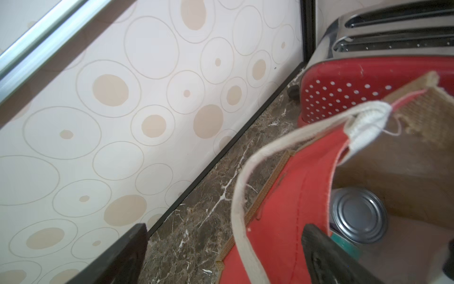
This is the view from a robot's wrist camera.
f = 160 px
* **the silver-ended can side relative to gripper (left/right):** Right
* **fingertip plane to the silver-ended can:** 0.104 meters
